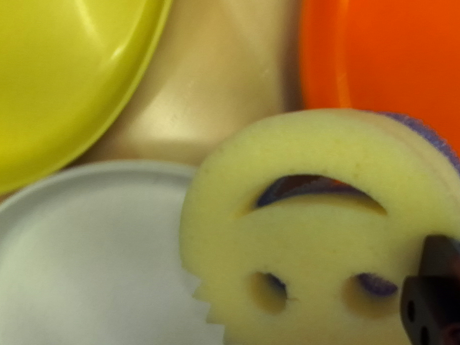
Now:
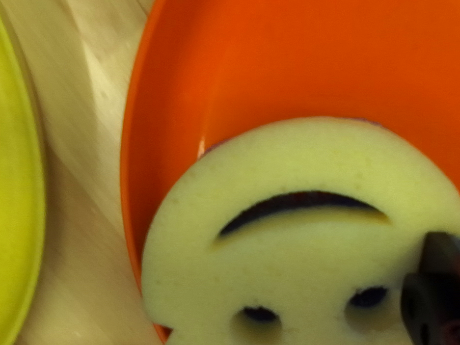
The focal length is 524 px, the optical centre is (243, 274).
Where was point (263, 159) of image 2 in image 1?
moved
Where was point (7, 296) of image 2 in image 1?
[112, 74]
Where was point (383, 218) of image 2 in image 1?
moved
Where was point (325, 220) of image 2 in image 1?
moved
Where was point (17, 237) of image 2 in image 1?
[129, 12]
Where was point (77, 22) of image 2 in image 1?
out of view
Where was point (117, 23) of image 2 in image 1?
out of view
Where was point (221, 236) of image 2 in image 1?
moved
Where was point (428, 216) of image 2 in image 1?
moved
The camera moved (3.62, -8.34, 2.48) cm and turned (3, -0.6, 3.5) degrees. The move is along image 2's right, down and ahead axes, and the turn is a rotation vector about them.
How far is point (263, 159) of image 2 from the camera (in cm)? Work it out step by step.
In image 1: it moved, so can't triangulate
Estimated depth ≈ 14.2 cm
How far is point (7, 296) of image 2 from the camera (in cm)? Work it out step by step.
In image 1: (112, 74)
Lens distortion: small
Without the rotation = (112, 74) rotated by (-3, 0.6, -3.5) degrees = (109, 113)
Shift in y = 113 - 296 = -183 px
Pixels from centre = 113 - 274 = -161 px
Depth = (focal length * move down - pixels from centre * move ahead) / shift = (524 * (-8.34) - (-161) * 2.48) / (-183) = (-4370.16 - (-399.28)) / (-183) = -3970.88 / (-183) = 21.7 cm
